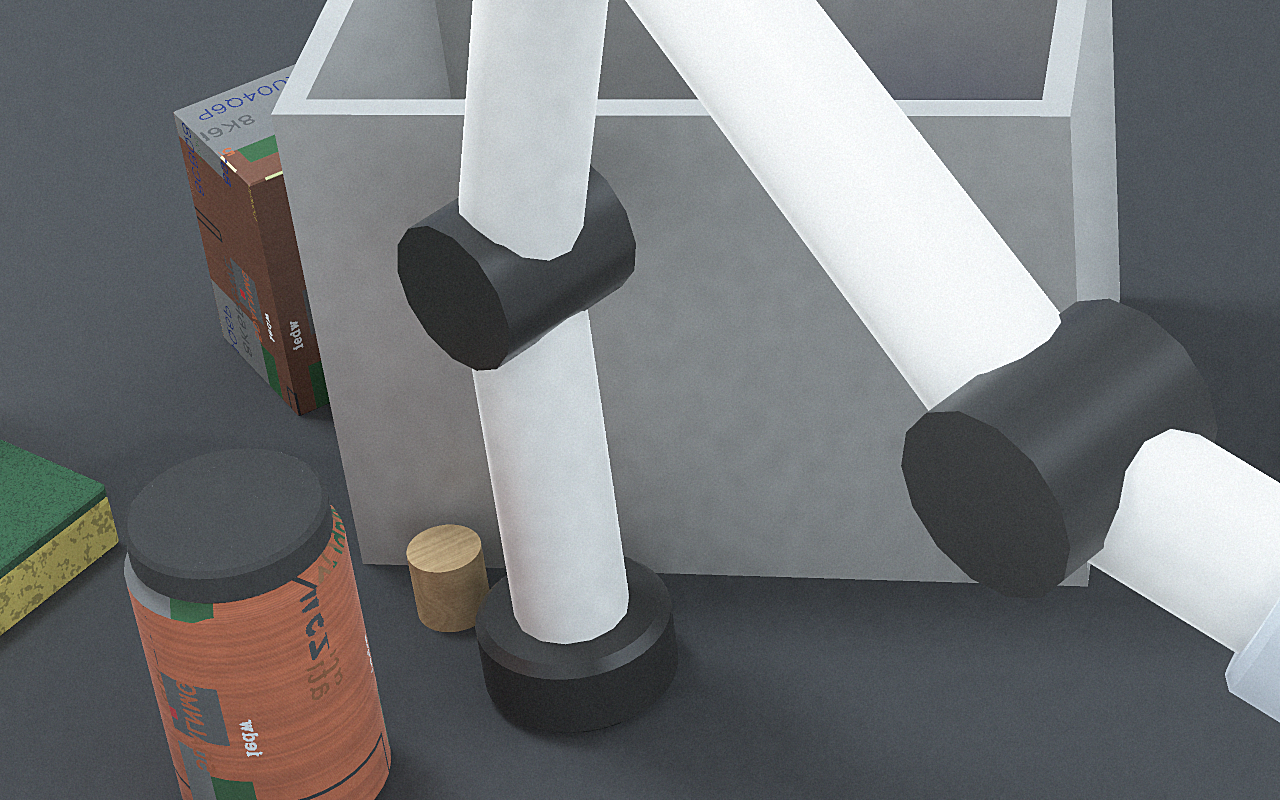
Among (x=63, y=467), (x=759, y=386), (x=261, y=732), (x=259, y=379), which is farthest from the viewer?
(x=259, y=379)

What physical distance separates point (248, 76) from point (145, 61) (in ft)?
0.206

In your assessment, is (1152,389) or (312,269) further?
(312,269)

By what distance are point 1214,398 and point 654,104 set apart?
12.55 inches

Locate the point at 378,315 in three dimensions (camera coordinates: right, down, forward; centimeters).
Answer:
(-10.2, -3.3, 130.2)

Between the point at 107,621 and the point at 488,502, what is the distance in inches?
6.58

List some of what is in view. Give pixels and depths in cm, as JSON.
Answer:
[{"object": "jar", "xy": [255, 631], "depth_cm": 118.2}]

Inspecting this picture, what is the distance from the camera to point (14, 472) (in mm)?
1407

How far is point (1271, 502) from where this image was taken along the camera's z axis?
2.894ft

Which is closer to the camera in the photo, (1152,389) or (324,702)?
(1152,389)

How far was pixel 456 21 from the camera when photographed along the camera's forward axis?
1438 millimetres

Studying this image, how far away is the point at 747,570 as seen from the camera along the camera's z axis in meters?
1.347

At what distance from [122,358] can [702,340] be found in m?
0.356

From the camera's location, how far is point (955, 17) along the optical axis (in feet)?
4.570

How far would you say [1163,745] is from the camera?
1243 millimetres

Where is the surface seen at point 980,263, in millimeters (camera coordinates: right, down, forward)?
(93, -37, 912)

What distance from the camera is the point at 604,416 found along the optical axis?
131.2cm

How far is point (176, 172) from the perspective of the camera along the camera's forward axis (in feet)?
5.409
